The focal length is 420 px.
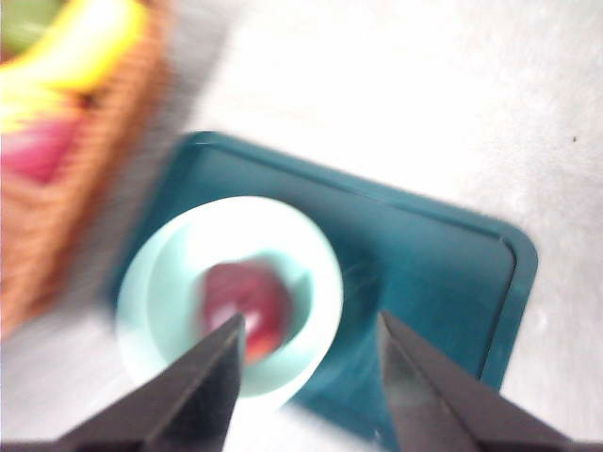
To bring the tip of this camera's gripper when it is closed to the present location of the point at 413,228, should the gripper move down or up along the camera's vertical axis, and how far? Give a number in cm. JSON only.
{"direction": "up", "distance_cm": 2.7}

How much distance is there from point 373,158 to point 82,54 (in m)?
0.21

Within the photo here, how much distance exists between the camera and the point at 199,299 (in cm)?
24.1

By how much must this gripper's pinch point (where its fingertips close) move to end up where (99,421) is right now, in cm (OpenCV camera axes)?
(-3.6, 0.4, -5.1)

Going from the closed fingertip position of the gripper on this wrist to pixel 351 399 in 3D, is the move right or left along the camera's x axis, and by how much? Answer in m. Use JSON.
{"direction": "right", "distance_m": 0.025}

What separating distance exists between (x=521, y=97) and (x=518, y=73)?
0.02 meters

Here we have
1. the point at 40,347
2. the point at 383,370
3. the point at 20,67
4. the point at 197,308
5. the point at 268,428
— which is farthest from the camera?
the point at 40,347

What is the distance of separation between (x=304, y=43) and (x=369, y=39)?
51 mm

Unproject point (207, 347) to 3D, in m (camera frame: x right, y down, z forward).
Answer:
(-0.024, 0.029, 0.100)

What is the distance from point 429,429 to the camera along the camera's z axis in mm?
83

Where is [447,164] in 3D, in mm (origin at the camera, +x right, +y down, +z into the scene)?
(95, -42, 292)

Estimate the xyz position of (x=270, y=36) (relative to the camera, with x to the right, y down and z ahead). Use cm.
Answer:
(-3.1, -15.4, 34.8)

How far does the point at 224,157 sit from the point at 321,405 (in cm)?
18.8

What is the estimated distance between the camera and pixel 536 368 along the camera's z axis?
24.8 centimetres

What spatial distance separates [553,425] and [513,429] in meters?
0.22

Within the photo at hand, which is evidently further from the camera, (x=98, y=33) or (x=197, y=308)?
(x=98, y=33)

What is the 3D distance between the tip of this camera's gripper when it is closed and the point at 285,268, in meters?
0.15

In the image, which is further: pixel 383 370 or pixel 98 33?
pixel 98 33

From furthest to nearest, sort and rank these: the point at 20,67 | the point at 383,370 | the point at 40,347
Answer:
the point at 40,347 > the point at 20,67 > the point at 383,370

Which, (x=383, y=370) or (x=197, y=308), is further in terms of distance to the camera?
(x=197, y=308)

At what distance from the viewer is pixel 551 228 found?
26.8cm

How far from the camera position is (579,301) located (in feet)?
0.83

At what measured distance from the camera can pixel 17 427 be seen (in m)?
0.30

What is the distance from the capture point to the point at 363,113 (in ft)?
1.03

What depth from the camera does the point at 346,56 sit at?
33.0cm

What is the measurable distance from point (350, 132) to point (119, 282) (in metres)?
0.20

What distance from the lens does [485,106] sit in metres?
0.30
